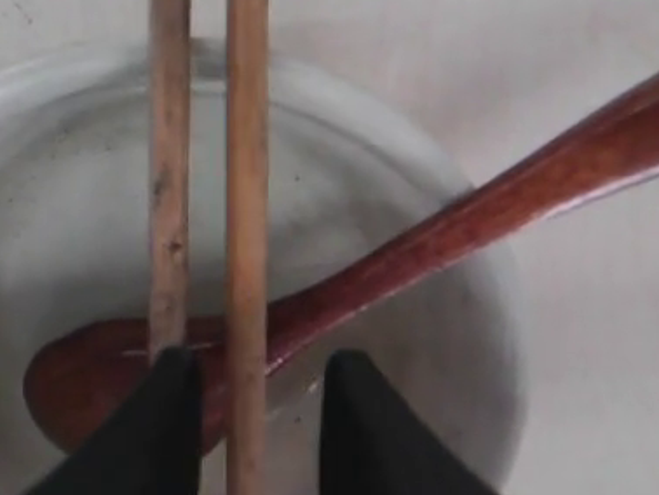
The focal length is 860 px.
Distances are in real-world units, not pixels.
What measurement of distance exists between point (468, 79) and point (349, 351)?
0.300 feet

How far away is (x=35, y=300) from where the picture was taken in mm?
183

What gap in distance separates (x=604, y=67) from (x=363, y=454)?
0.134 meters

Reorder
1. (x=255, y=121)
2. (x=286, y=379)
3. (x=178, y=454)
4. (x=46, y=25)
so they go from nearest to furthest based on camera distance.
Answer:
(x=178, y=454) < (x=255, y=121) < (x=46, y=25) < (x=286, y=379)

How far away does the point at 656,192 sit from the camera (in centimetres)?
21.0

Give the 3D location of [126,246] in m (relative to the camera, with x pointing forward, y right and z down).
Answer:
(0.184, -0.044, 0.000)

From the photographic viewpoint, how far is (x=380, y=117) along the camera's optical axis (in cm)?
13.5

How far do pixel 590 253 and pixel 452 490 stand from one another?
140 millimetres

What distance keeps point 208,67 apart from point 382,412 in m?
0.061

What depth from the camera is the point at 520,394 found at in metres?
0.161

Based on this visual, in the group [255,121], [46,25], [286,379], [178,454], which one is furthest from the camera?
[286,379]

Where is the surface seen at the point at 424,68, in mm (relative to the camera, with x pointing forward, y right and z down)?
(189, 21, -39)

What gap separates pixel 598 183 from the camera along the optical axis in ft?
0.425

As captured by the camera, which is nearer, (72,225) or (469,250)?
(469,250)

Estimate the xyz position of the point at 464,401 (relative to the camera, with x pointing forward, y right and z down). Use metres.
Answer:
(0.169, 0.025, 0.029)

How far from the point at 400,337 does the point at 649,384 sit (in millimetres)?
79

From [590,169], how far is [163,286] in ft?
0.214

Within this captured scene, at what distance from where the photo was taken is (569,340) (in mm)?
221

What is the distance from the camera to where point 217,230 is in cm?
18.8

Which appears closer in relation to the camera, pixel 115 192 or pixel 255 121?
pixel 255 121

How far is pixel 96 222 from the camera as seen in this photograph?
0.180 metres

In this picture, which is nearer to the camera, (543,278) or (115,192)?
(115,192)

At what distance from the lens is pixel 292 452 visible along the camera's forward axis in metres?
0.202
